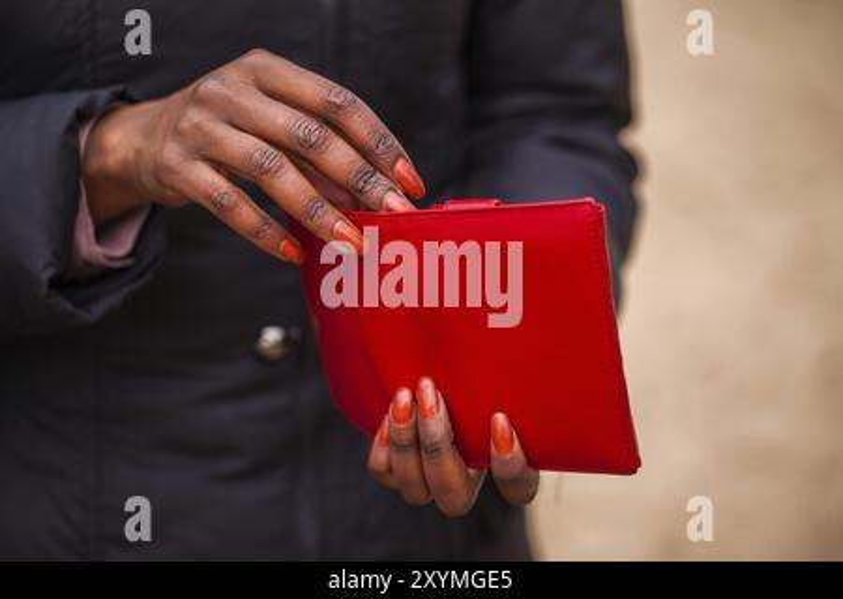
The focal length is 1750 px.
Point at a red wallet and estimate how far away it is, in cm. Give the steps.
Location: (480, 326)
Edge pixels: (296, 233), (622, 382)
Apparent size = sqrt((622 - 296)^2 + (382 - 233)^2) = 358 px
True size: about 16.5 cm
Depth = focal length * true size / apparent size = 1750 * 16.5 / 358 = 80.7 cm
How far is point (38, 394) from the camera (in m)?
0.931
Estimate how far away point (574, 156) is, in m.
1.004
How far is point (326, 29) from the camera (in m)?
0.905
